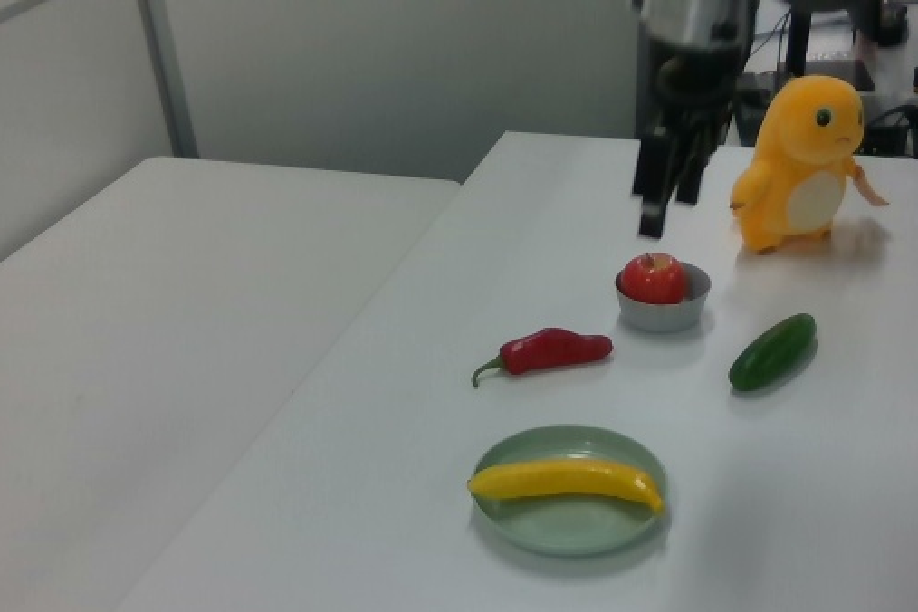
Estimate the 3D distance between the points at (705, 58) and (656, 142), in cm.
7.5
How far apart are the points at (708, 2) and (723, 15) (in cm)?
1.6
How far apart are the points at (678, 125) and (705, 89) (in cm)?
3.6
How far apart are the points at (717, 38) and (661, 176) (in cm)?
11.6
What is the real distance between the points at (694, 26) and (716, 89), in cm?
6.0
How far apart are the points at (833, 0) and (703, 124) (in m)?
0.202
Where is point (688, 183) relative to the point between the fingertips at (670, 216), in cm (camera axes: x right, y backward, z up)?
2.2, -2.1, 3.5
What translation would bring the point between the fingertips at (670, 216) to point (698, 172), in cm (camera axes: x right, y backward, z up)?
2.8, -1.1, 4.3
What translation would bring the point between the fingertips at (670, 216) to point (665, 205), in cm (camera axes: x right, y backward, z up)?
-1.7, 5.7, -0.2
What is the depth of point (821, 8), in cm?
79.2
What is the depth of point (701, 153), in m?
1.016
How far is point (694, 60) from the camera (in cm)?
90.6
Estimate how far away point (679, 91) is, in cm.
92.3
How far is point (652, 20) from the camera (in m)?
0.914
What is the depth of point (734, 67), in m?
0.922
